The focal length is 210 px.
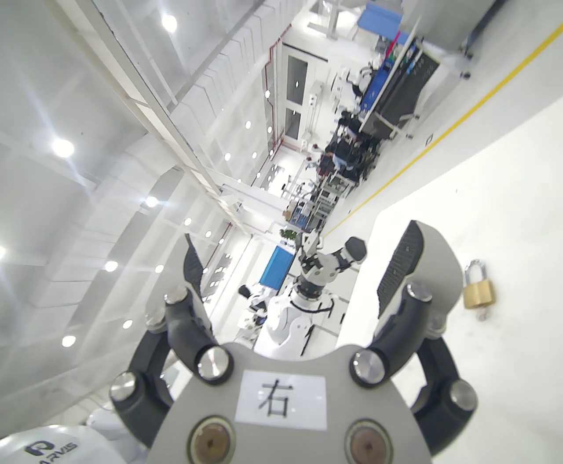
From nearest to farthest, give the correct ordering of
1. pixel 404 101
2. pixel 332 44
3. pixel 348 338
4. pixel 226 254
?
pixel 348 338
pixel 404 101
pixel 332 44
pixel 226 254

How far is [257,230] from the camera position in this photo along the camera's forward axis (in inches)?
268.35

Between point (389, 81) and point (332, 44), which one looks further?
point (332, 44)

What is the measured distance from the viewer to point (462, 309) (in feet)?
1.001

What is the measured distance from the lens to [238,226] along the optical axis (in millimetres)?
6936

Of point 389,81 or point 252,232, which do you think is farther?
point 252,232

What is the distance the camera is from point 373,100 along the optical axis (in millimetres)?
2731

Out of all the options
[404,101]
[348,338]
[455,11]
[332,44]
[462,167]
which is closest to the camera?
[462,167]

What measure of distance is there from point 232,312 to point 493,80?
7.062 metres

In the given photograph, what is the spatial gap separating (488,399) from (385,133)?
4.458 meters

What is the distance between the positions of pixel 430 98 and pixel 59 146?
4.787 metres

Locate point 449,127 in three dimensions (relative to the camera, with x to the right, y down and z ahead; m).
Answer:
(1.659, -0.934, 1.982)

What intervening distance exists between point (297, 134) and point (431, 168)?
5.533m

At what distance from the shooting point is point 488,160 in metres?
0.369

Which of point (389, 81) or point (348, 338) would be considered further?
point (389, 81)

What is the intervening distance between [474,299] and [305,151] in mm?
7012

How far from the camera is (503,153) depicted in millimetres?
335

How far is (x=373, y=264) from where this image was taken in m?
0.695

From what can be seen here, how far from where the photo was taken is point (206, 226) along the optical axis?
5.967 m

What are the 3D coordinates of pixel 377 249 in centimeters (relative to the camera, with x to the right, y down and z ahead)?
(32.5, 9.7, 71.1)

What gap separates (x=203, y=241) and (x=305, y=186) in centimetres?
347.6

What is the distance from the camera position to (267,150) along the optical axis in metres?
6.741

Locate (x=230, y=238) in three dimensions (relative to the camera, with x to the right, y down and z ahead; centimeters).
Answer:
(-171.4, 56.0, 689.5)
